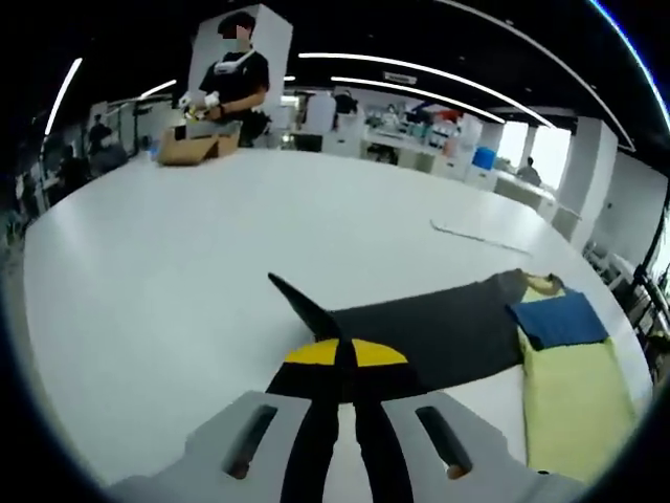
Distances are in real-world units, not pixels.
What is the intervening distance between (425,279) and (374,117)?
6.19 m

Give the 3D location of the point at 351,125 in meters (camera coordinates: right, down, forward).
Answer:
(0.072, -1.280, 2.085)

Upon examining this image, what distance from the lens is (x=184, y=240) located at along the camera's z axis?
303 millimetres

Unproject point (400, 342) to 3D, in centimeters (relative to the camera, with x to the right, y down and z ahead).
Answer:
(5.6, 9.5, 20.5)

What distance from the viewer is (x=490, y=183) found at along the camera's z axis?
201.9cm

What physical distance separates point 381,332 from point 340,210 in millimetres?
312

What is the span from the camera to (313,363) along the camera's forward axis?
0.09 metres

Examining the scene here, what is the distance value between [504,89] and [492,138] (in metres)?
1.77

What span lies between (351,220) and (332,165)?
18.88 inches

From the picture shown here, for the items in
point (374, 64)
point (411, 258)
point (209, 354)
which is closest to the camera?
point (209, 354)

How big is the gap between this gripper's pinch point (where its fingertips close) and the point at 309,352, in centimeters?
3.3

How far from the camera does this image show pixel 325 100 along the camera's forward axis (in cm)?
197.6

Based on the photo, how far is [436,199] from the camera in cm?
62.4

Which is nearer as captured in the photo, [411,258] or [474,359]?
[474,359]

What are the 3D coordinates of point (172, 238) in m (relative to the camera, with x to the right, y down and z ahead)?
(-0.301, -0.016, 0.303)

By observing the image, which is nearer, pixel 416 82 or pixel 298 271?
pixel 298 271

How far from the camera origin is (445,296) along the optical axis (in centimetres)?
27.1

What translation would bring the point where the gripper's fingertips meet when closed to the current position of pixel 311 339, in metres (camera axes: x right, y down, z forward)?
(-0.029, 0.037, 0.074)

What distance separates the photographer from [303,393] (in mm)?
65

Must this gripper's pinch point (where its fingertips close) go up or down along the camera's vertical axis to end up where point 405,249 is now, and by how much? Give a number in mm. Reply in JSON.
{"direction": "up", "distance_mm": 46}

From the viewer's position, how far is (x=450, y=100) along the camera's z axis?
4.62m

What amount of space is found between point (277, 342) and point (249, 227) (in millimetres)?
240

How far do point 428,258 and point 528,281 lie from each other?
0.712 ft

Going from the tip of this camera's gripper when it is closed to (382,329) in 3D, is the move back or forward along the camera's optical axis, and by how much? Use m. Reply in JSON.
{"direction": "forward", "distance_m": 0.094}

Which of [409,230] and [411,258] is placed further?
[409,230]

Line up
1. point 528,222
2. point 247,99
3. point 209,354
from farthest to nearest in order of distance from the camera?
point 247,99, point 528,222, point 209,354

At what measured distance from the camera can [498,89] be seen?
3.07 m
